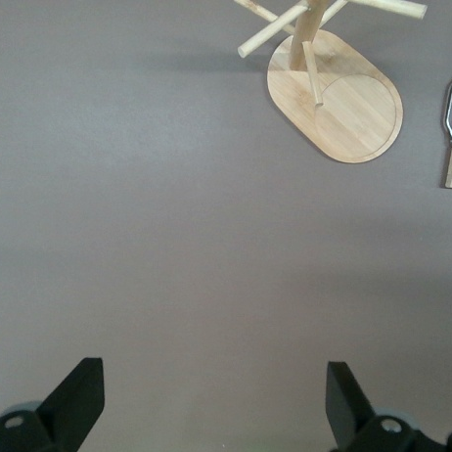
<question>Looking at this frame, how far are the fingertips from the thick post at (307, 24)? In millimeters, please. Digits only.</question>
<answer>366</answer>
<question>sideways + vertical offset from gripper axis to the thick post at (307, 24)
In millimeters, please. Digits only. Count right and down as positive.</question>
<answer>79, -261</answer>
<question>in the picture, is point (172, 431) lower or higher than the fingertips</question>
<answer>lower</answer>
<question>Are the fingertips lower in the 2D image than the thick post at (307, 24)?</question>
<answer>yes</answer>
